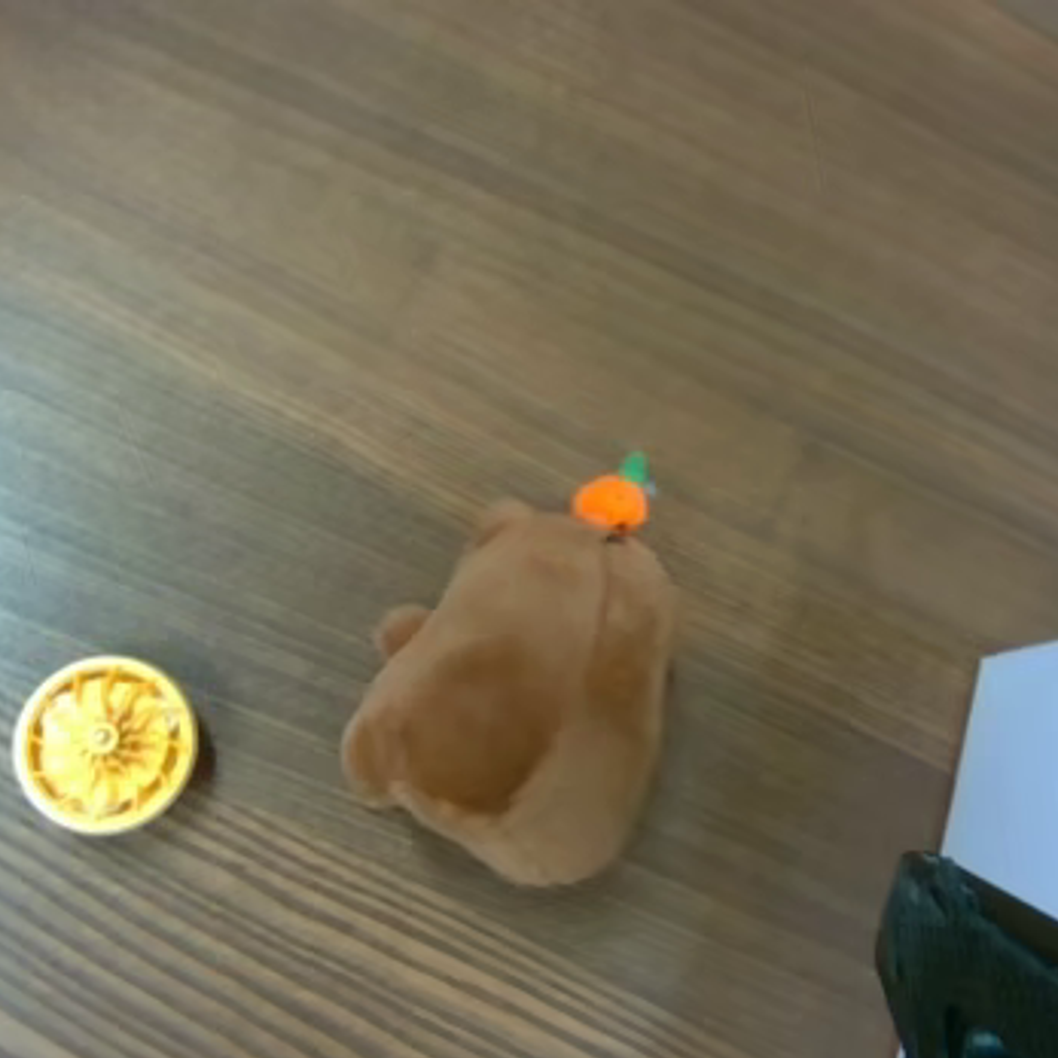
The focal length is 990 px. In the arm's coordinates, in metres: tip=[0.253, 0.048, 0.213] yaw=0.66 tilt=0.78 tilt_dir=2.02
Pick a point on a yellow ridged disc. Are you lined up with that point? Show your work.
Yellow ridged disc: at (102, 736)
Going straight down, the gripper lands at: (262, 872)
Error right in the image ≈ -0.050 m
Error up in the image ≈ 0.037 m
Image right, in the arm's axes = (cos(yaw), sin(yaw)) = (cos(0.66), sin(0.66)) = (0.790, 0.613)
Image up, in the arm's axes = (-sin(yaw), cos(yaw)) = (-0.613, 0.790)
Move = error right · image right + error up · image up = -0.050 · (0.790, 0.613) + 0.037 · (-0.613, 0.790) = (-0.062, -0.001) m
Target = tip + move = (0.253, 0.048) + (-0.062, -0.001) = (0.191, 0.047) m
Distance to move = √((-0.062)² + (-0.001)²) = 0.062 m
Lined up (within 0.02 m)? 0.062 ≥ 0.02, so no
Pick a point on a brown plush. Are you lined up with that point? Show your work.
Brown plush: at (504, 736)
Going straight down, the gripper lands at: (262, 872)
Error right in the image ≈ 0.055 m
Error up in the image ≈ 0.035 m
Image right, in the arm's axes = (cos(yaw), sin(yaw)) = (cos(0.66), sin(0.66)) = (0.790, 0.613)
Image up, in the arm's axes = (-sin(yaw), cos(yaw)) = (-0.613, 0.790)
Move = error right · image right + error up · image up = 0.055 · (0.790, 0.613) + 0.035 · (-0.613, 0.790) = (0.022, 0.061) m
Target = tip + move = (0.253, 0.048) + (0.022, 0.061) = (0.275, 0.109) m
Distance to move = √(0.022² + 0.061²) = 0.065 m
Lined up (within 0.02 m)? 0.065 ≥ 0.02, so no
